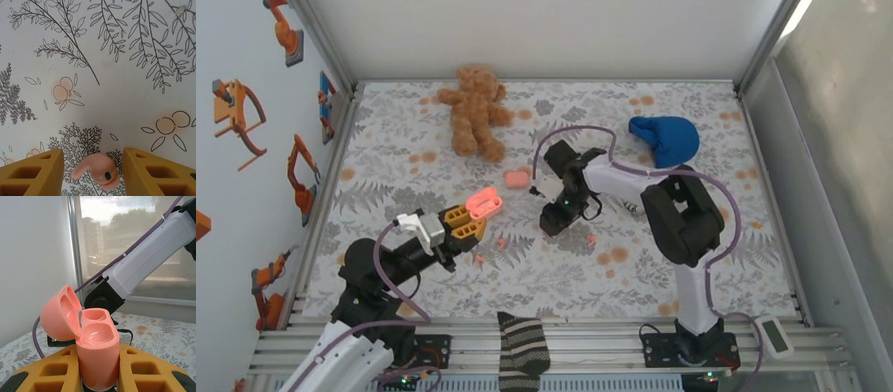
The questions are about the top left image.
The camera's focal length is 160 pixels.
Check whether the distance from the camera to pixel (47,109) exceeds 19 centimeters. No
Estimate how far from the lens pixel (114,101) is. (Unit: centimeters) Around 9 centimeters.
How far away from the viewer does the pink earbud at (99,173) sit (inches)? It's about 3 inches away.
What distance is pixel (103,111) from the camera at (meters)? Around 0.09 meters.
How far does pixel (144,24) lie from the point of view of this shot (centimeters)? Maybe 7 centimeters.
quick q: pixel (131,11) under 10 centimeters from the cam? Yes
